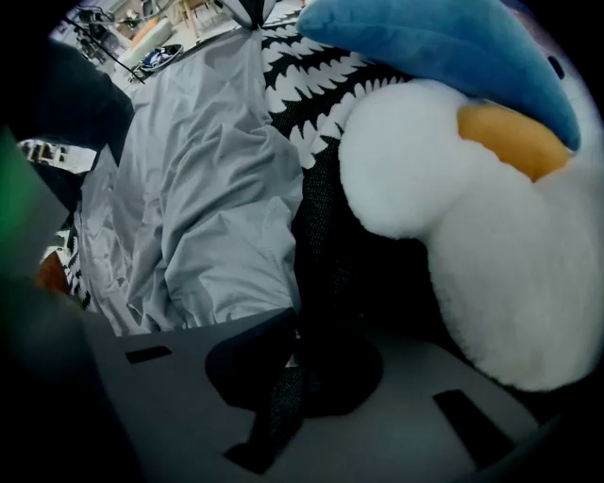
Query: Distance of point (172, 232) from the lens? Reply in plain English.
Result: In this image, the depth of point (172, 232) is roughly 0.119 m.
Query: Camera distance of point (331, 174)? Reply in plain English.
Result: From where the picture was taken, point (331, 174) is about 0.107 m away.
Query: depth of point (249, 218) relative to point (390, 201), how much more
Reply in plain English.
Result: The offset in depth of point (249, 218) relative to point (390, 201) is 0.041 m.
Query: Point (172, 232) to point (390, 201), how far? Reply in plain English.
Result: As the crow flies, point (172, 232) to point (390, 201) is 0.193 m.
